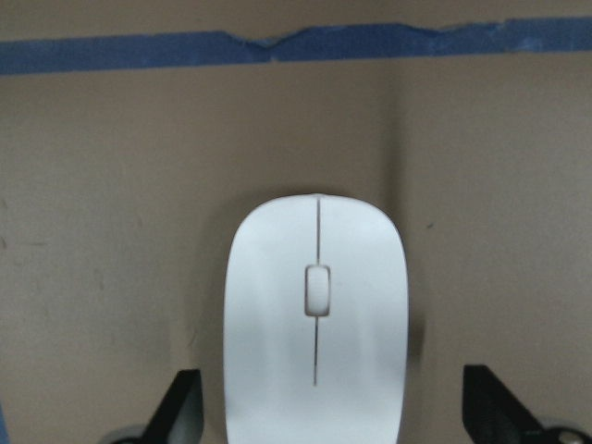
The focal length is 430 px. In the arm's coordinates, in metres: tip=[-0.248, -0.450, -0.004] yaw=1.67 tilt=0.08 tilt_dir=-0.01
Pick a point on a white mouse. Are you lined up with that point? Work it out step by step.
White mouse: at (314, 325)
Spot straight below the gripper: (329, 376)
Error right in the picture ≈ -0.006 m
Error up in the picture ≈ 0.029 m
Picture right, in the arm's axes = (cos(yaw), sin(yaw)) = (cos(1.67), sin(1.67)) = (-0.099, 0.995)
Picture up, in the arm's axes = (-sin(yaw), cos(yaw)) = (-0.995, -0.099)
Move = error right × picture right + error up × picture up = -0.006 × (-0.099, 0.995) + 0.029 × (-0.995, -0.099) = (-0.028, -0.009) m
Target = tip + move = (-0.248, -0.450) + (-0.028, -0.009) = (-0.276, -0.459) m
Distance to move = √((-0.028)² + (-0.009)²) = 0.029 m
Lined up (within 0.02 m)? 0.029 ≥ 0.02, so no
